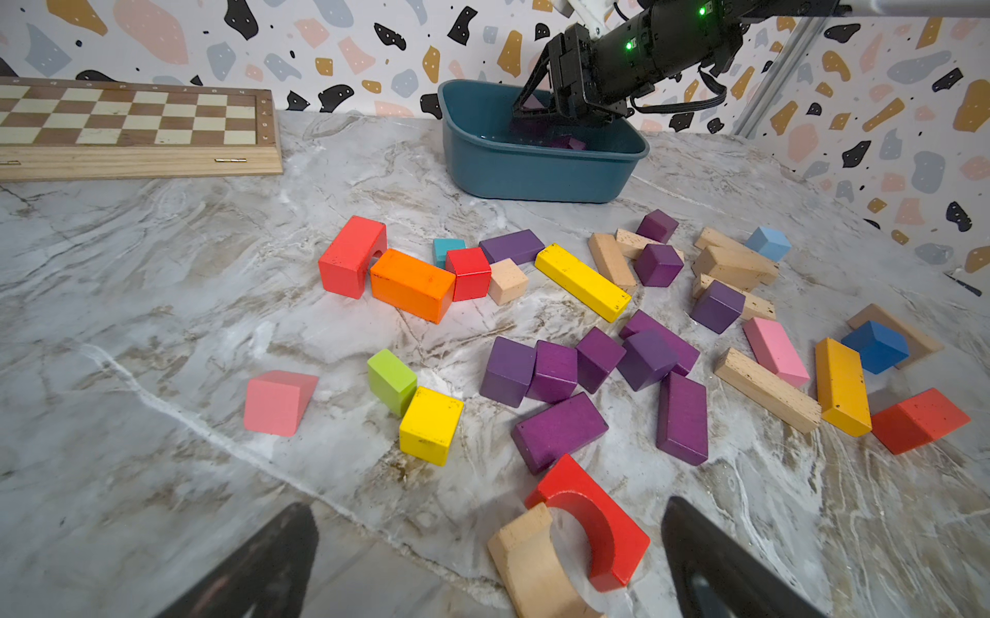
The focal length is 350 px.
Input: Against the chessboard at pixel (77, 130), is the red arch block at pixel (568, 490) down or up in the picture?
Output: Down
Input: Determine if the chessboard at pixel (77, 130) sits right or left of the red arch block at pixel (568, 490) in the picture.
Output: Left
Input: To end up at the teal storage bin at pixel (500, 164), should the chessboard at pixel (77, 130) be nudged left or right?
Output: Right
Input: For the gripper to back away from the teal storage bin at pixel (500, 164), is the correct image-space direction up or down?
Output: Down
